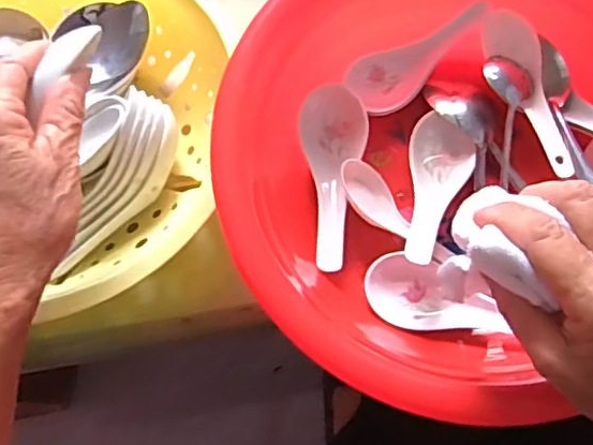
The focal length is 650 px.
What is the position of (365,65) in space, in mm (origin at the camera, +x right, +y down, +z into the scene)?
(51, -116, 466)

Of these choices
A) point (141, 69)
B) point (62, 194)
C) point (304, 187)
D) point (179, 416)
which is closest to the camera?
point (62, 194)

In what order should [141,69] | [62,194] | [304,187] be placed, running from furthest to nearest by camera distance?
[141,69] > [304,187] > [62,194]

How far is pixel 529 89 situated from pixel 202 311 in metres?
0.268

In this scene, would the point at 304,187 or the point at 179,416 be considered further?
the point at 179,416

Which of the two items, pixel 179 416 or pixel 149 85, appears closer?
pixel 149 85

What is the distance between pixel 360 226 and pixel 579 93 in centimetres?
18.2

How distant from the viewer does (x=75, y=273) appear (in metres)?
0.431

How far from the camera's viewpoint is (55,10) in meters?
0.470

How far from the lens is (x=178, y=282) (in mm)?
450

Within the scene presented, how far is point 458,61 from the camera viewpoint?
0.452 metres

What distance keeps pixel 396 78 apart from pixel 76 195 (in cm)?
24.3

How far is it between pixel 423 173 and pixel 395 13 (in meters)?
0.115

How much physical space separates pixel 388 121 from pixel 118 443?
61.5 centimetres

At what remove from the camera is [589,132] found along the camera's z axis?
0.418 metres

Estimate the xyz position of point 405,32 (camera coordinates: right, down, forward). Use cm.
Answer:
(7.9, -13.8, 44.9)

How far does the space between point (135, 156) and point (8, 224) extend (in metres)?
0.129

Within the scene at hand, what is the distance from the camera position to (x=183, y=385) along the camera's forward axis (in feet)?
3.034

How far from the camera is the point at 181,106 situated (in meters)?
0.478

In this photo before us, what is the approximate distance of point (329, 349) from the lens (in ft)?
1.113

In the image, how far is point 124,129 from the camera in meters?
0.417

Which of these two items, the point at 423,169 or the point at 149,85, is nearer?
the point at 423,169

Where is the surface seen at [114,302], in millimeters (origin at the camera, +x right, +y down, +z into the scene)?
(-113, 48, 444)
